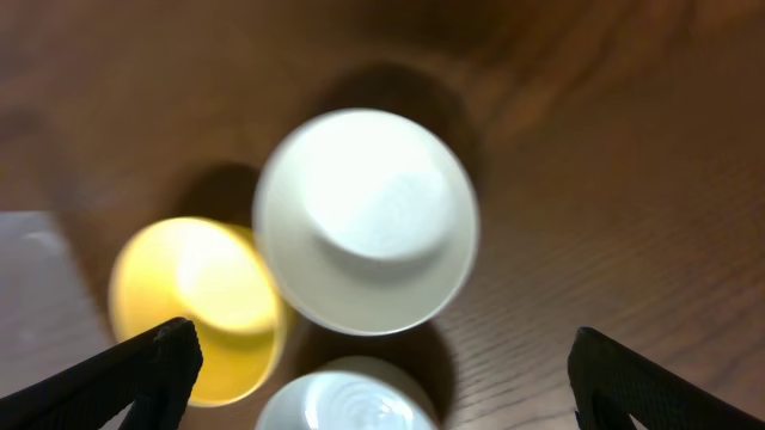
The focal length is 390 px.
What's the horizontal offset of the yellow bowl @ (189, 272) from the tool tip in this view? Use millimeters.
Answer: The lateral move that lines the hand up with the yellow bowl @ (189, 272) is 138 mm left.
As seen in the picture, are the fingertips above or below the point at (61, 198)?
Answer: The fingertips appear below the point at (61, 198) in the picture.
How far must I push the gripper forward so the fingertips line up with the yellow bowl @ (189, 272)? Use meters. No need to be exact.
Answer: The gripper's remaining advance to be level with the yellow bowl @ (189, 272) is 0.16 m.
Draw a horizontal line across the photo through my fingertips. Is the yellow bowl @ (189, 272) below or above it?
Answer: In the photo, the yellow bowl @ (189, 272) is above the fingertips.
